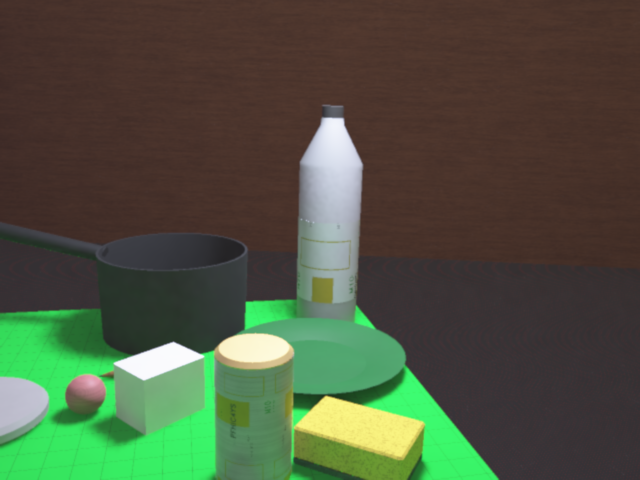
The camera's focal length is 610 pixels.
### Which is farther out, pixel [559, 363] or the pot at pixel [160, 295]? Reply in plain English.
Of pixel [559, 363] and the pot at pixel [160, 295], the more distant from the viewpoint is pixel [559, 363].

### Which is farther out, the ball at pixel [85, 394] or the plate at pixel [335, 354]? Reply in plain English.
Of the ball at pixel [85, 394] and the plate at pixel [335, 354], the more distant from the viewpoint is the plate.

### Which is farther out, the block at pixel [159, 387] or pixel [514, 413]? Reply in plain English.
Of the block at pixel [159, 387] and pixel [514, 413], the more distant from the viewpoint is pixel [514, 413].

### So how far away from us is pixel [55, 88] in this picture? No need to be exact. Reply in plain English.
As far as I can tell, pixel [55, 88] is 3.9 m from the camera.

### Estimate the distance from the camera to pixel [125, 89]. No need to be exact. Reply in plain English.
The camera is separated from pixel [125, 89] by 3.9 m.

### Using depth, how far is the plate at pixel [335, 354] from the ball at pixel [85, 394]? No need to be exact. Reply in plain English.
The 3D distance between the plate at pixel [335, 354] and the ball at pixel [85, 394] comes to 0.3 m.

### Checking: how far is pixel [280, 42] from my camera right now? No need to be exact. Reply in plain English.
In camera coordinates, pixel [280, 42] has a depth of 3.7 m.

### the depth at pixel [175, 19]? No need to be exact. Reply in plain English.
The distance from the camera to pixel [175, 19] is 3.8 m.

